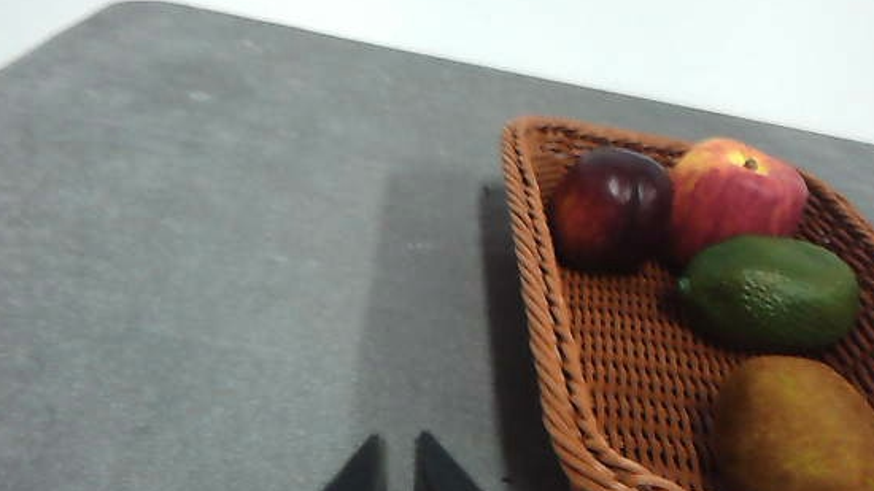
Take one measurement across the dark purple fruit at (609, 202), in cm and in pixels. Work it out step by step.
Physical size ≈ 6.5 cm
Edge pixels: (609, 146), (609, 270)
Size in pixels = 270 − 146 = 124 px
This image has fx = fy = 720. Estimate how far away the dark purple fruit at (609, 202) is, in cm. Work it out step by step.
Distance = focal length × physical size ÷ size in pixels = 720 × 6.5 ÷ 124 = 37.7 cm
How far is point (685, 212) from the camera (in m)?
0.38
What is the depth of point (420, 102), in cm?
59.0
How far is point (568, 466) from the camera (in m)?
0.21
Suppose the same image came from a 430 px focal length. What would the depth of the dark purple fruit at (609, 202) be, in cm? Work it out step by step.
Distance = focal length × physical size ÷ size in pixels = 430 × 6.5 ÷ 124 = 22.5 cm
